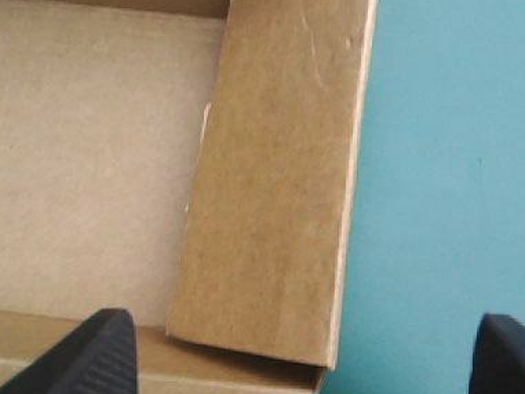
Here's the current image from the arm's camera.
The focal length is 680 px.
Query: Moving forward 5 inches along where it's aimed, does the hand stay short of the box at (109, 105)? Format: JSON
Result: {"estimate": true}
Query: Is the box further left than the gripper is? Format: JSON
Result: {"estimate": true}
